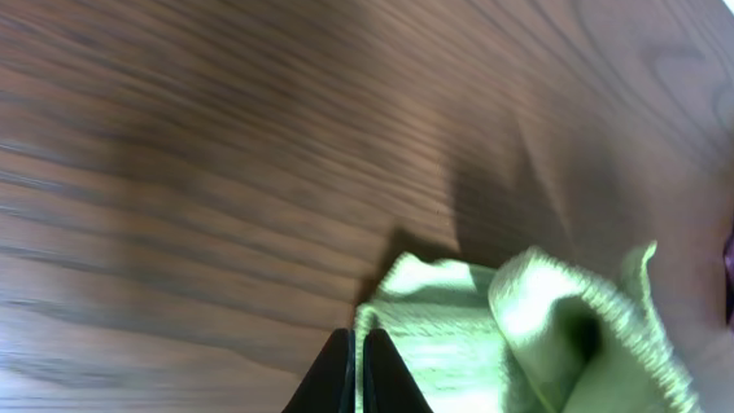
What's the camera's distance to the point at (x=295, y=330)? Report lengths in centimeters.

17.5 cm

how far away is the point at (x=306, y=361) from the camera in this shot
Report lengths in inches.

7.1 in

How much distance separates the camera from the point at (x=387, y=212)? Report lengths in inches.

7.8 in

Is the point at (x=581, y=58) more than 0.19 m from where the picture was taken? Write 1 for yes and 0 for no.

1

